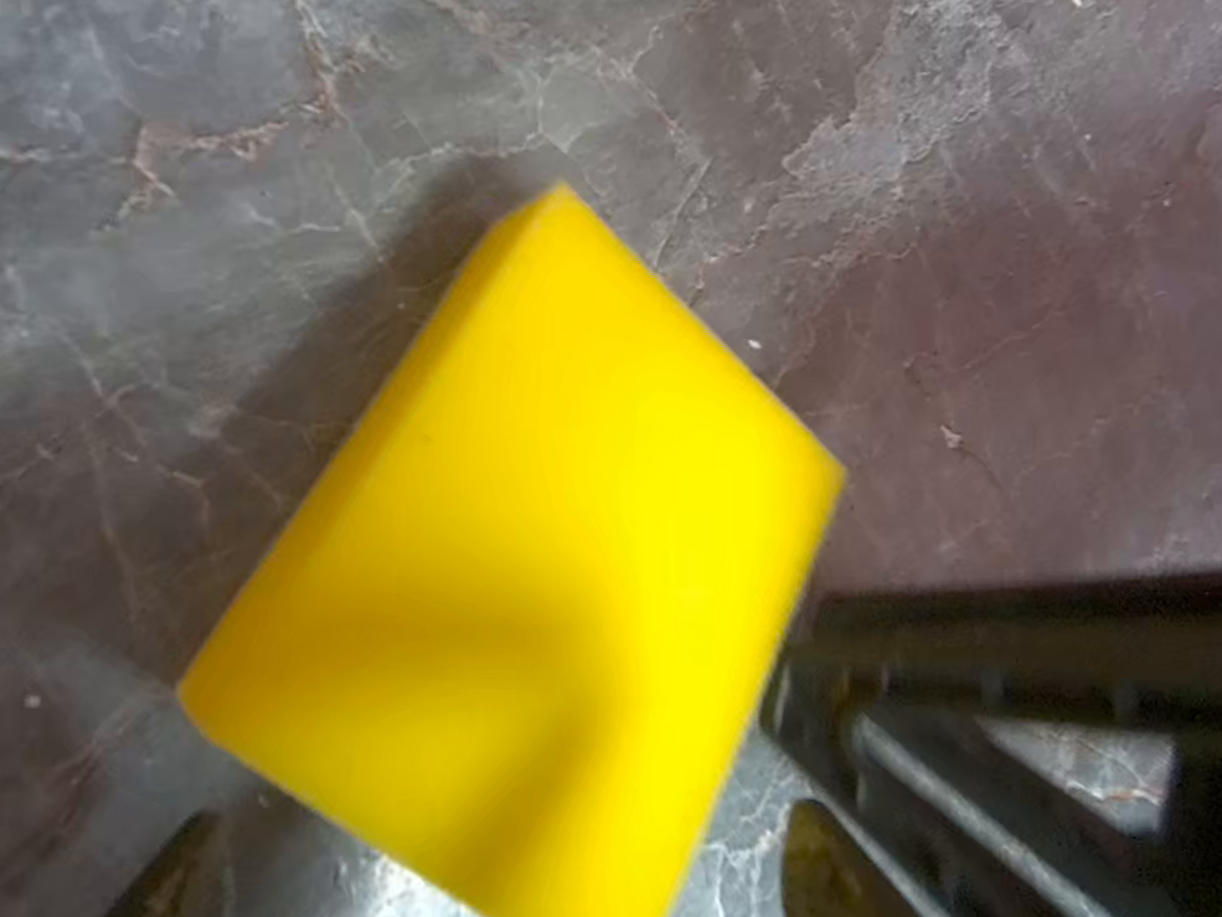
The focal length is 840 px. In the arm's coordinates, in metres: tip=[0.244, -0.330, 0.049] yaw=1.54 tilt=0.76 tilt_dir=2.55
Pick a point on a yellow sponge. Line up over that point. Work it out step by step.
Yellow sponge: at (486, 655)
Going straight down, the gripper lands at: (450, 821)
Gap right in the image ≈ 0.005 m
Gap up in the image ≈ 0.018 m
Image right, in the arm's axes = (cos(yaw), sin(yaw)) = (cos(1.54), sin(1.54)) = (0.031, 1.000)
Image up, in the arm's axes = (-sin(yaw), cos(yaw)) = (-1.000, 0.031)
Move = gap right × image right + gap up × image up = 0.005 × (0.031, 1.000) + 0.018 × (-1.000, 0.031) = (-0.018, 0.006) m
New position = tip + move = (0.244, -0.330) + (-0.018, 0.006) = (0.226, -0.324) m
Distance to move = √((-0.018)² + 0.006²) = 0.019 m
Lined up before the move (within 0.02 m)? 0.019 < 0.02, so yes
